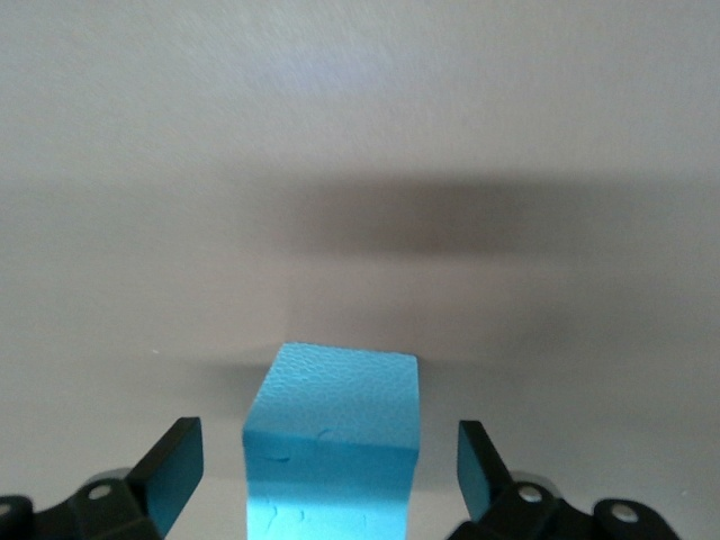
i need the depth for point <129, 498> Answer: Looks like 10.4 cm.
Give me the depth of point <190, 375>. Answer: Looks like 20.9 cm.
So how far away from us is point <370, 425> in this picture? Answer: About 15.0 cm.
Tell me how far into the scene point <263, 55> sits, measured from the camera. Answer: The camera is 16.0 cm from point <263, 55>.
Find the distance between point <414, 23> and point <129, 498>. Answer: Estimated: 16.9 cm.
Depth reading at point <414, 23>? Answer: Point <414, 23> sits about 15.3 cm away.
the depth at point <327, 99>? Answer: Maybe 16.4 cm.
